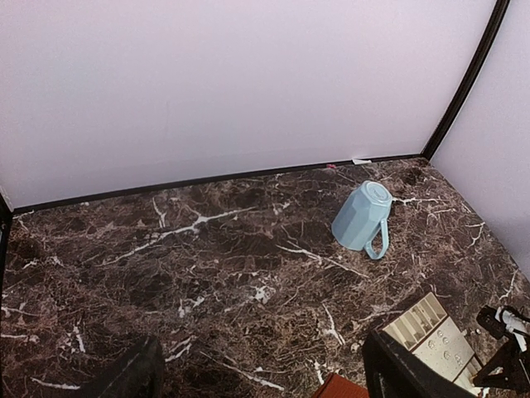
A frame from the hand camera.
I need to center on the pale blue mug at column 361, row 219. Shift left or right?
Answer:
From what I can see, right.
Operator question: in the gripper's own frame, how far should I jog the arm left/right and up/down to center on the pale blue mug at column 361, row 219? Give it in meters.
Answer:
Go 0.164 m right and 0.121 m down.
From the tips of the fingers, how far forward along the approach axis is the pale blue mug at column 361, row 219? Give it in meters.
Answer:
Roughly 0.332 m.
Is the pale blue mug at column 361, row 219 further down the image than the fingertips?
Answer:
No.
